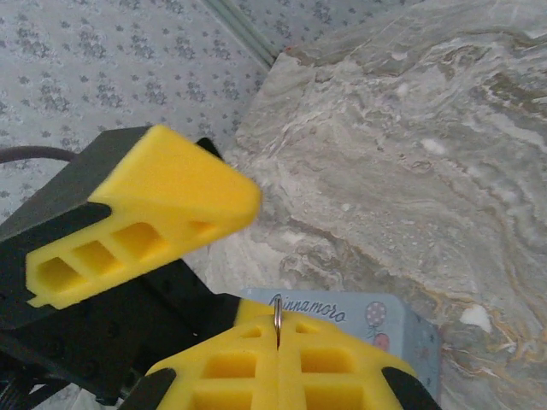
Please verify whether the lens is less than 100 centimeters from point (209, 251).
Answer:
Yes.
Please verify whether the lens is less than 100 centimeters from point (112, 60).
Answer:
Yes.
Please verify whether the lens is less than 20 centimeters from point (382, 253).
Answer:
No.
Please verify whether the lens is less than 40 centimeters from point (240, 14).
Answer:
No.
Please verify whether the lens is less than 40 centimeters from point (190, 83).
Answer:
No.
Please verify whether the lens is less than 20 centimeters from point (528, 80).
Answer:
No.
